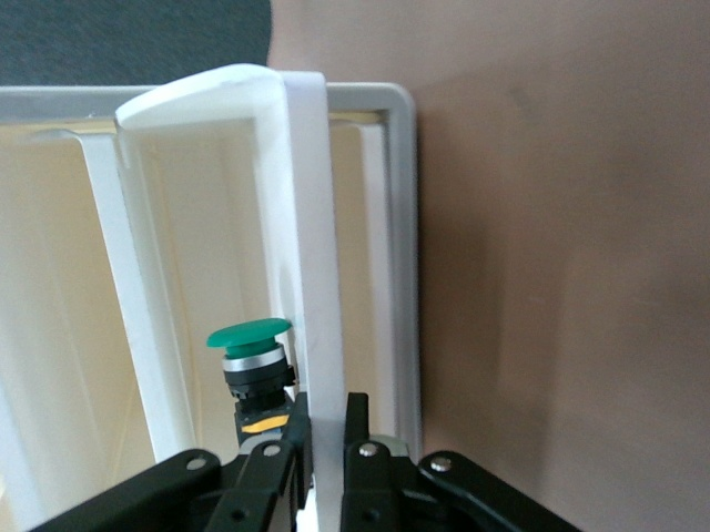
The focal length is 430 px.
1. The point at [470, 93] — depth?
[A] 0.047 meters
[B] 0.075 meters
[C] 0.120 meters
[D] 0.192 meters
D
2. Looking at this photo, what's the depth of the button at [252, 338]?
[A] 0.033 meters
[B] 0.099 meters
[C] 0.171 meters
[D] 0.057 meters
C
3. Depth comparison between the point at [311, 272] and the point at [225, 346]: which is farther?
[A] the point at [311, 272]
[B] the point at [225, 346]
B
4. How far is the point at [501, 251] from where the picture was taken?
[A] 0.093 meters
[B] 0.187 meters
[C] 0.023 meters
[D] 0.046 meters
B
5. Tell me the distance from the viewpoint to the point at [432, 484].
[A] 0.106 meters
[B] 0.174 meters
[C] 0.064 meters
A
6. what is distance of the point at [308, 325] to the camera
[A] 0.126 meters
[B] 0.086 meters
A
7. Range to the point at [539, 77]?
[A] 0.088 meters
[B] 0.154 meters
B
